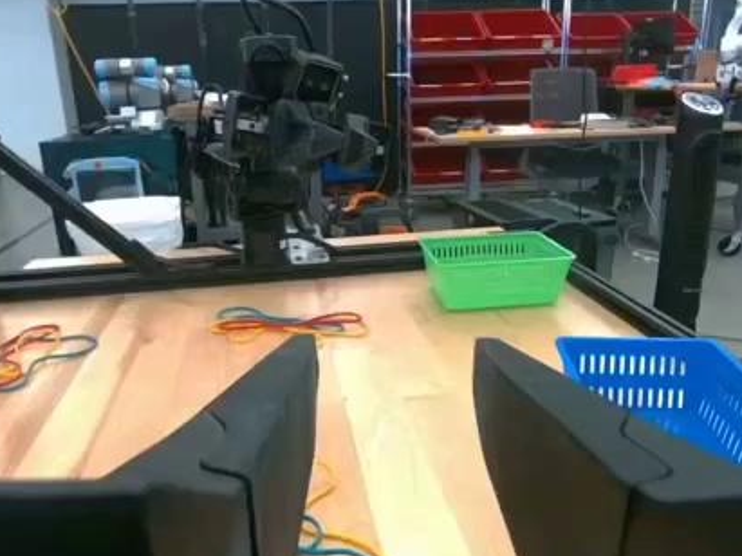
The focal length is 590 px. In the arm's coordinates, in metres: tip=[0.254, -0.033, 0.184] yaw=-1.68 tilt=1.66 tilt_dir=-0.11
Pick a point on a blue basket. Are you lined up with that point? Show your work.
Blue basket: pixel (676, 381)
Spot straight below the gripper: below the picture
Gap right in the picture ≈ 0.221 m
Gap up in the picture ≈ 0.284 m
Picture right, in the arm's axes = (cos(yaw), sin(yaw)) = (cos(-1.68), sin(-1.68)) = (-0.109, -0.994)
Picture up, in the arm's axes = (-sin(yaw), cos(yaw)) = (0.994, -0.109)
Move = gap right · picture right + gap up · picture up = 0.221 · (-0.109, -0.994) + 0.284 · (0.994, -0.109) = (0.258, -0.251) m
Goal = tip + move = (0.254, -0.033) + (0.258, -0.251) = (0.512, -0.284) m
Length of the move = √(0.258² + (-0.251)²) = 0.360 m
Lined up (within 0.02 m)? 0.360 ≥ 0.02, so no
